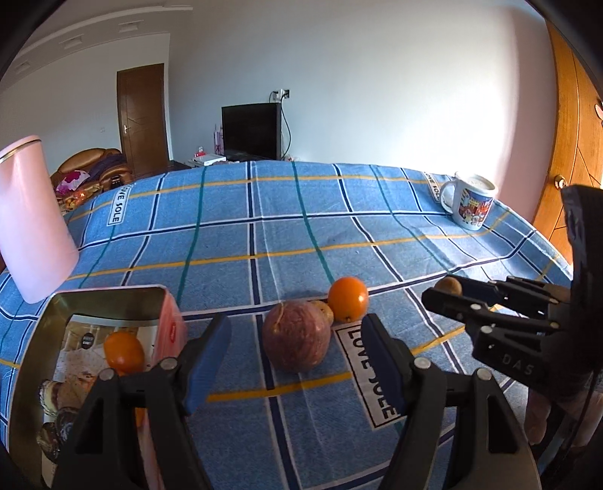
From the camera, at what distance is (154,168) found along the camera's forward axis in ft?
11.299

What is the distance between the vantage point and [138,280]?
21.5cm

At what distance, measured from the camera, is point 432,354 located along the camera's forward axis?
15.9 centimetres

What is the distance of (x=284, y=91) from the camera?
53.92 inches

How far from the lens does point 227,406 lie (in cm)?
12.7

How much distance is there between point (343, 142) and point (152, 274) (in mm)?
1368

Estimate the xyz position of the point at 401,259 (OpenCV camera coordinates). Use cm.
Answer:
(13.3, 0.2, 26.8)

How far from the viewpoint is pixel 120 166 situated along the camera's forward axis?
2273 mm

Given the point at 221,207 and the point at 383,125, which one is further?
the point at 383,125

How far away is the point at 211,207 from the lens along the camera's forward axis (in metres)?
0.322

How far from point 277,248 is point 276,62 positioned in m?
1.784

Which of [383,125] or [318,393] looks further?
[383,125]

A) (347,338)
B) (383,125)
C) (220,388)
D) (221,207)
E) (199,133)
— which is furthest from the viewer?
(199,133)

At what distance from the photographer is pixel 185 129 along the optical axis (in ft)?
9.177

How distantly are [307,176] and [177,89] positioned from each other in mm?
3800

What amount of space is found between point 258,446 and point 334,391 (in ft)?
0.214

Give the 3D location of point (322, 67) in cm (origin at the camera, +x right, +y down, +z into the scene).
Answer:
(17.7, -121.1, 108.4)
